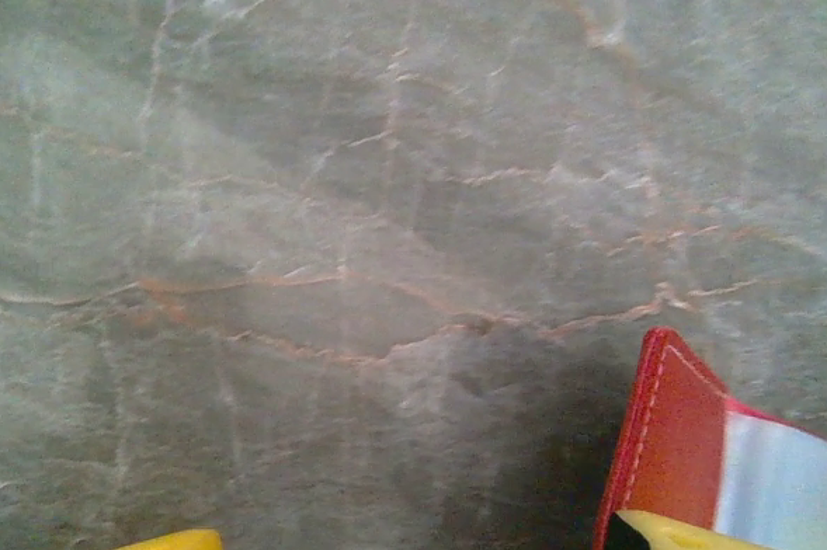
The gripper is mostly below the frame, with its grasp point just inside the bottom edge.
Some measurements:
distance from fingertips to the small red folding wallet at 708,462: 89 mm
